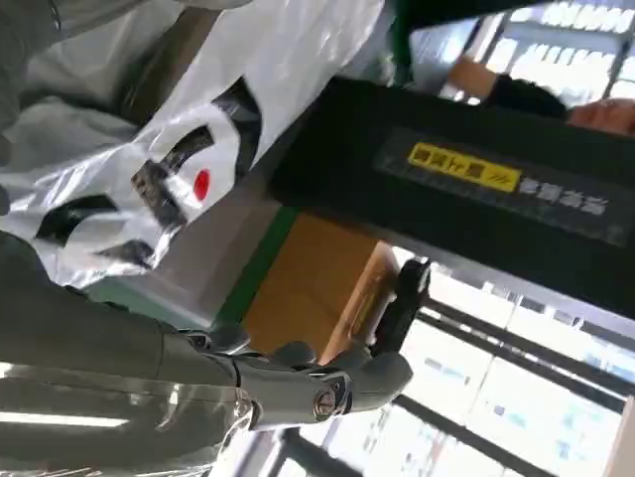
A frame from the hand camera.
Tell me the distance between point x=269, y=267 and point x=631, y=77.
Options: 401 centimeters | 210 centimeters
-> 401 centimeters
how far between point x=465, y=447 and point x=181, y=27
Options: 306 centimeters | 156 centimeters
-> 306 centimeters
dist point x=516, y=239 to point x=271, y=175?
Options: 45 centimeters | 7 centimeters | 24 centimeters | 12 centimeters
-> 24 centimeters
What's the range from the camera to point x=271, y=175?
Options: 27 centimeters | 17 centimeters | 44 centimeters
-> 44 centimeters
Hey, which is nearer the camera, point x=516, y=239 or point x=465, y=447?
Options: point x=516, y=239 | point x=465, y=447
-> point x=516, y=239
